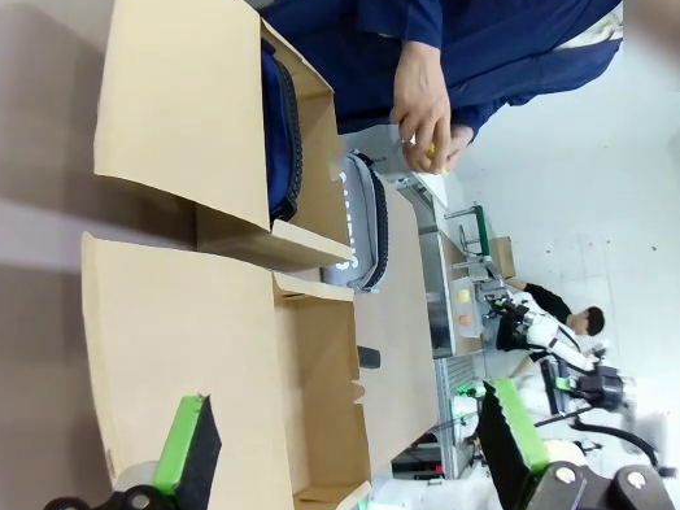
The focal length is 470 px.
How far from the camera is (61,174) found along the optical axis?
0.296 m

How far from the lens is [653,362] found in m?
2.938

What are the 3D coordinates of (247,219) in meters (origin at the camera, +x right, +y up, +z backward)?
(-0.073, 0.028, -0.369)

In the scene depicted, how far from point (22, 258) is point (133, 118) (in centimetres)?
11.7

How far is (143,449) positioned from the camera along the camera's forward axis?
20.6cm

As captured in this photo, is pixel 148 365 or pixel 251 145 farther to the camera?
pixel 251 145

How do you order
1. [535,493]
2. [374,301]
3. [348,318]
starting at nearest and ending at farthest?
1. [535,493]
2. [348,318]
3. [374,301]

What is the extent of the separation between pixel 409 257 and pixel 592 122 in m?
2.648

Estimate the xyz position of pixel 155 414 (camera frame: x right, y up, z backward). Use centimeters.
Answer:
(-9.6, -8.2, -22.2)

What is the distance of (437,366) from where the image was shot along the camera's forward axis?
2.121 m

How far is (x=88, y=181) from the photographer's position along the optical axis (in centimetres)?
32.0

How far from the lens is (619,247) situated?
318.5 centimetres

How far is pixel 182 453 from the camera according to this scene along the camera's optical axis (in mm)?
104

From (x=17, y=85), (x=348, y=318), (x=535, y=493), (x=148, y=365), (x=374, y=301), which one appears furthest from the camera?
(x=374, y=301)

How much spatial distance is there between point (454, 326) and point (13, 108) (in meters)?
2.091

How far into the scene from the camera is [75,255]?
300 millimetres

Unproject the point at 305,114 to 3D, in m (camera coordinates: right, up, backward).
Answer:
(-0.045, 0.186, -0.605)

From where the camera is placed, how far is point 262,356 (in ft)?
1.143

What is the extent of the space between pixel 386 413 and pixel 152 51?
0.724 meters

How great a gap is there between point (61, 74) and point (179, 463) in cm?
32.8

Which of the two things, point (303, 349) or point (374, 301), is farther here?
point (374, 301)

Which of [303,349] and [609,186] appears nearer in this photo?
[303,349]

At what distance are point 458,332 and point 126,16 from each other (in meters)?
2.121
